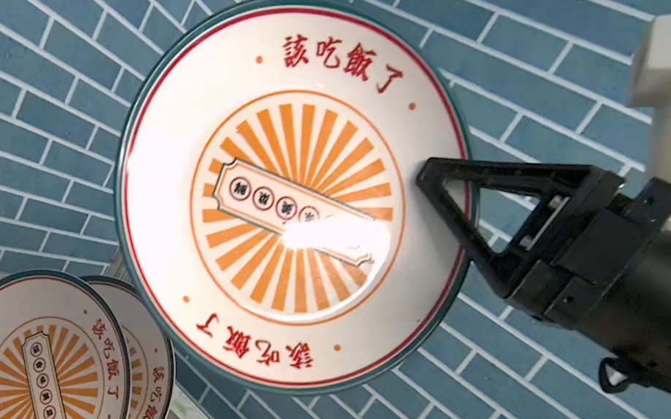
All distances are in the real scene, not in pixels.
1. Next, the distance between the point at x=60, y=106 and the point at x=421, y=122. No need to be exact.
About 0.52 m
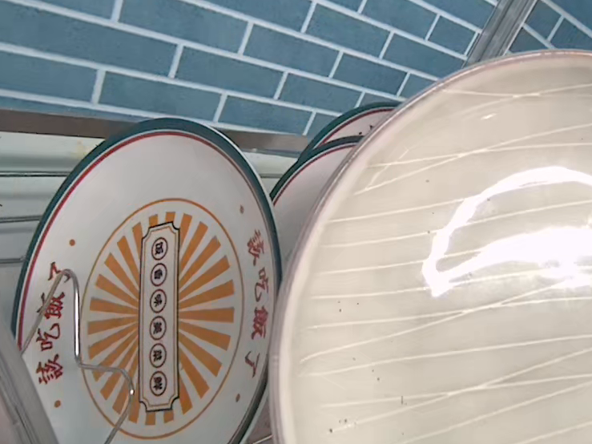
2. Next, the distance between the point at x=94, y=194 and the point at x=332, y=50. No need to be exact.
About 0.42 m
